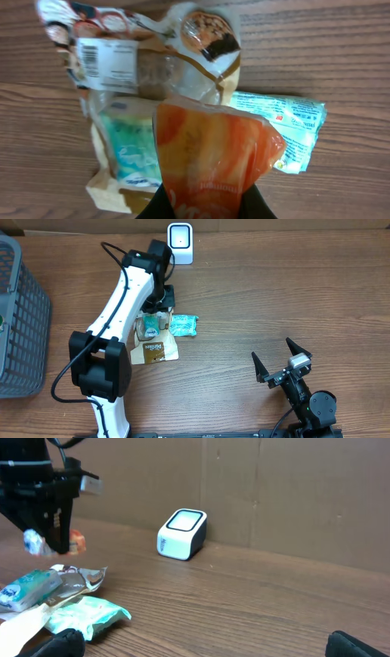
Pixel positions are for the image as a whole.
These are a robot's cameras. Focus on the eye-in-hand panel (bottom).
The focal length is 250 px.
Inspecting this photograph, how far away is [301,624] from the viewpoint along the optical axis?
14.61 inches

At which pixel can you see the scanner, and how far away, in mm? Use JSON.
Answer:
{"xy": [181, 533], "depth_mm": 564}

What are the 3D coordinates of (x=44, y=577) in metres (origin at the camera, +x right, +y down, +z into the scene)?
(-0.229, 0.046, 0.387)

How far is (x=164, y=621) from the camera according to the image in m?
0.381

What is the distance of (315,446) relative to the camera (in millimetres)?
495

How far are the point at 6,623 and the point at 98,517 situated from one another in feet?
1.951

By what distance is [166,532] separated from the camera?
0.575 m

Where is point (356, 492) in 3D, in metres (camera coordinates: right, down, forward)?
(0.335, -0.114, 0.488)

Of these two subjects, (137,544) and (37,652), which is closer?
(37,652)

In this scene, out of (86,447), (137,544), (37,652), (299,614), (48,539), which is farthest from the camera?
(86,447)

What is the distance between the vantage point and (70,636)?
0.091 meters

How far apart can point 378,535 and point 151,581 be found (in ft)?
1.588

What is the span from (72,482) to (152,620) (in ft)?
0.735

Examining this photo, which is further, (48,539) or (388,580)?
(388,580)

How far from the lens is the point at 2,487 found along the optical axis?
0.299 metres

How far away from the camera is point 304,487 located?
1.744 feet

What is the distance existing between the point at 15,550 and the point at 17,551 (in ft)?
0.034

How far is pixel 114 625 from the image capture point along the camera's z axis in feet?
1.224
